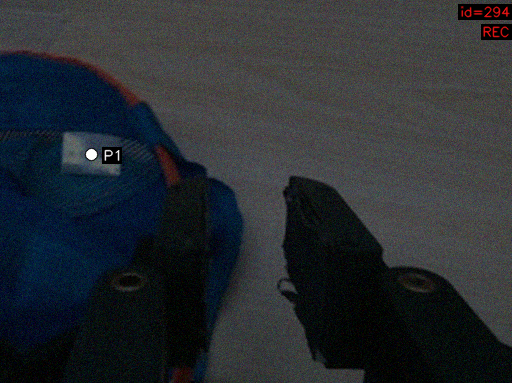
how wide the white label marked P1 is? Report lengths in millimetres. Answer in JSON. {"answer_mm": 25}
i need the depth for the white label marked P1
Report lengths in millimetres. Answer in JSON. {"answer_mm": 192}
